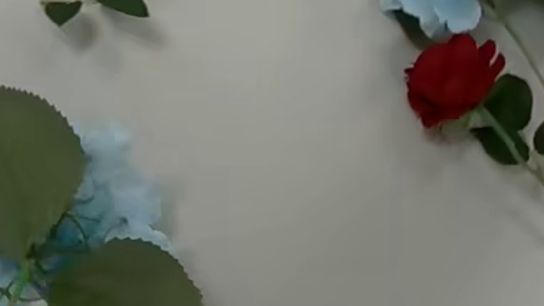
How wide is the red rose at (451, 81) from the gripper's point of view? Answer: 85 millimetres
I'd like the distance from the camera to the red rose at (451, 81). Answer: 463 millimetres
